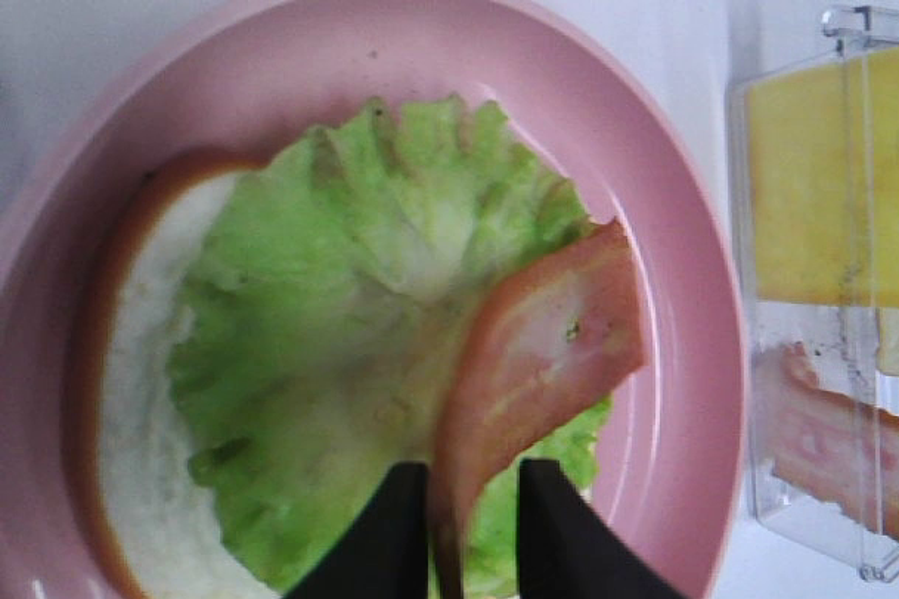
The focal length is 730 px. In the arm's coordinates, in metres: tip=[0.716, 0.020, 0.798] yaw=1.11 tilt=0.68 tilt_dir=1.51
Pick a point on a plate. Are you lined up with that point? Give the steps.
Plate: at (263, 67)
Spot straight below the gripper: (361, 458)
Offset right in the image ≈ -0.013 m
Offset up in the image ≈ 0.078 m
Image right, in the arm's axes = (cos(yaw), sin(yaw)) = (cos(1.11), sin(1.11)) = (0.445, 0.896)
Image up, in the arm's axes = (-sin(yaw), cos(yaw)) = (-0.896, 0.445)
Move = offset right × image right + offset up × image up = -0.013 × (0.445, 0.896) + 0.078 × (-0.896, 0.445) = (-0.076, 0.023) m
New position = tip + move = (0.716, 0.020) + (-0.076, 0.023) = (0.640, 0.043) m
Length of the move = √((-0.076)² + 0.023²) = 0.079 m
Lined up (within 0.02 m)? 0.079 ≥ 0.02, so no
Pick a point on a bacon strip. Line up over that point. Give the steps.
Bacon strip: at (555, 338)
Spot straight below the gripper: (361, 458)
Offset right in the image ≈ 0.051 m
Offset up in the image ≈ 0.022 m
Image right, in the arm's axes = (cos(yaw), sin(yaw)) = (cos(1.11), sin(1.11)) = (0.445, 0.896)
Image up, in the arm's axes = (-sin(yaw), cos(yaw)) = (-0.896, 0.445)
Move = offset right × image right + offset up × image up = 0.051 × (0.445, 0.896) + 0.022 × (-0.896, 0.445) = (0.003, 0.055) m
New position = tip + move = (0.716, 0.020) + (0.003, 0.055) = (0.719, 0.075) m
Length of the move = √(0.003² + 0.055²) = 0.055 m
Lined up to begin with (within 0.02 m)? 0.055 ≥ 0.02, so no
